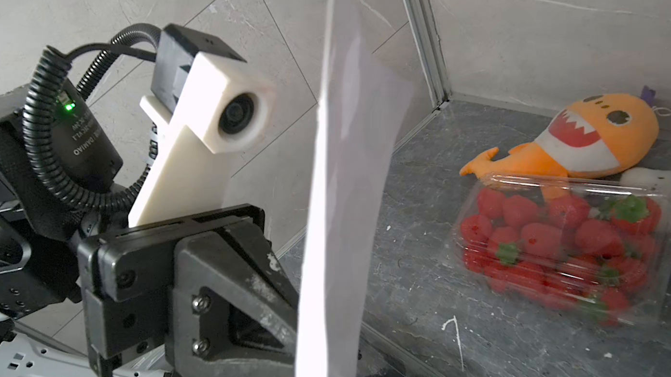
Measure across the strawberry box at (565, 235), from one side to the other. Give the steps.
Actual size ≈ 16.2 cm
Opposite edges: (546, 308), (580, 179)
Apparent size = √((580 − 546)² + (308 − 179)²) = 133 px
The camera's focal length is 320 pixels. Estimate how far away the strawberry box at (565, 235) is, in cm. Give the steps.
Depth = focal length × actual size / apparent size = 320 × 16.2 / 133 = 39.0 cm
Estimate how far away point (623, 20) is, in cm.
43.5
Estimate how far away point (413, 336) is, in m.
0.460
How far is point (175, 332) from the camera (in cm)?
14.8
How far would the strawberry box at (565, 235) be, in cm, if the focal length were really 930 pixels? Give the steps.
Depth = focal length × actual size / apparent size = 930 × 16.2 / 133 = 113.3 cm
